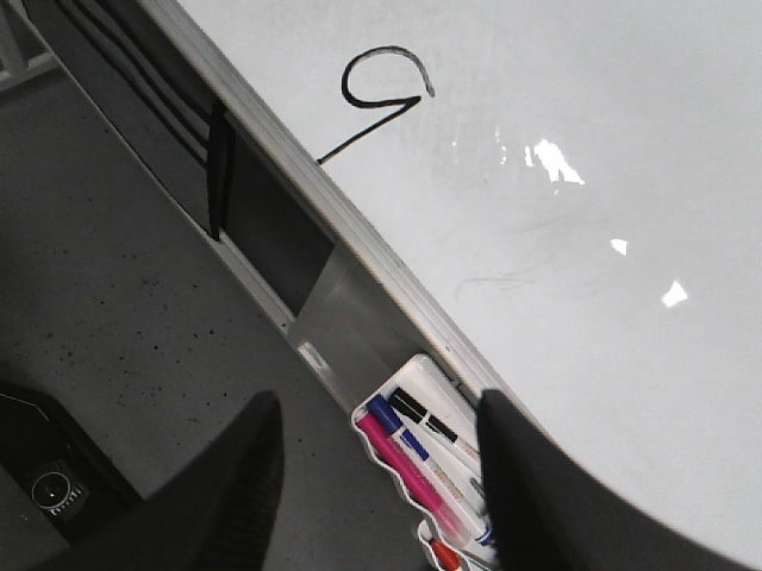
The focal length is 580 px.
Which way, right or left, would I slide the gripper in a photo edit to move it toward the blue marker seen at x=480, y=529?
Right
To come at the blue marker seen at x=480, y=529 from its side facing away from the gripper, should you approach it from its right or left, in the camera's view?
Right
